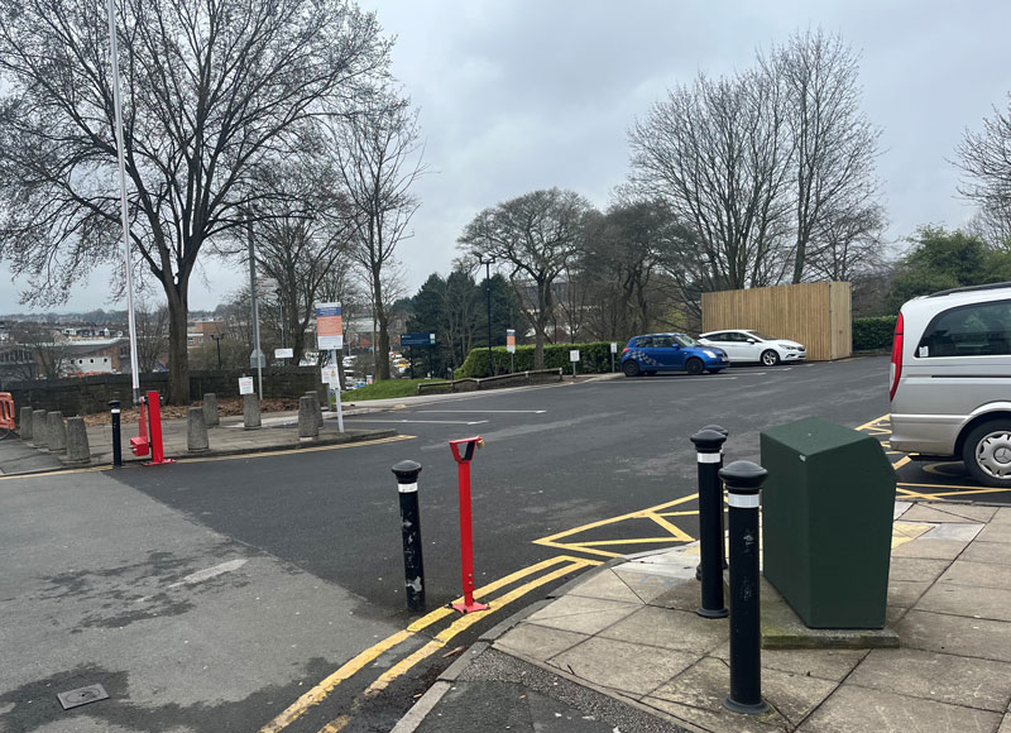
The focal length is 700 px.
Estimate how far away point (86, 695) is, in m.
3.887
